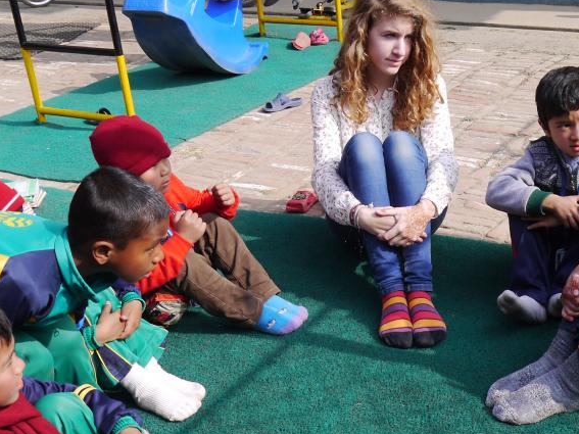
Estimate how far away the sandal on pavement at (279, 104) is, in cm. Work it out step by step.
Edges: (261, 108), (302, 98)
Real span ≈ 26.7 cm
Span in pixels = √((302 − 261)² + (108 − 98)²) = 42 px
Focal length ≈ 890 px
Distance from the camera = focal length × real span ÷ span in pixels = 890 × 26.7 ÷ 42 = 565.8 cm
